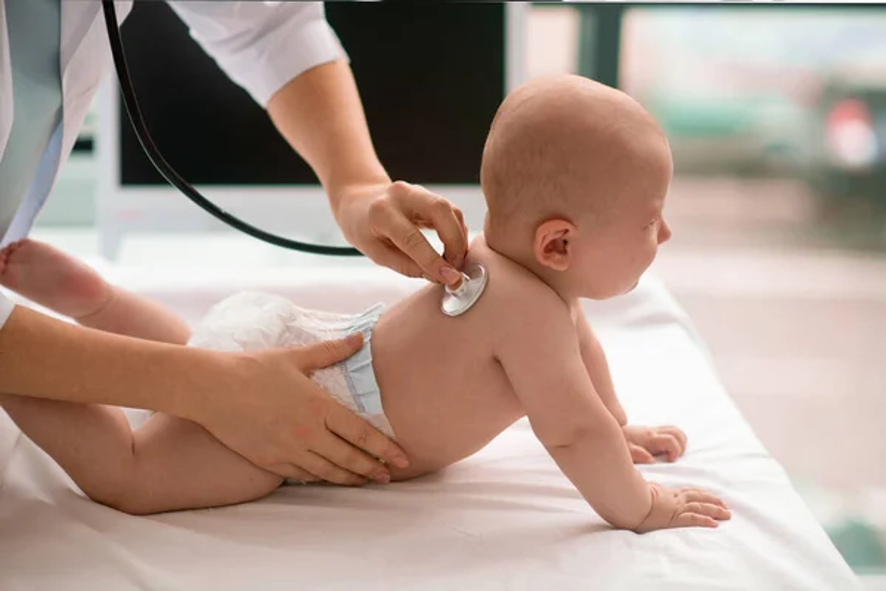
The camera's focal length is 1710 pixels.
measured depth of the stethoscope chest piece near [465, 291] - 1.18 m
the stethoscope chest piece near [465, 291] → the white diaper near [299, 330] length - 0.16 m
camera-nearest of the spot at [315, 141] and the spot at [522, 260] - the spot at [522, 260]
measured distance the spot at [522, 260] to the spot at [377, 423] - 0.16 m
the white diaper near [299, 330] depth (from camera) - 1.27 m
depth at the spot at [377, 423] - 1.22 m
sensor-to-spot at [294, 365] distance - 1.19 m
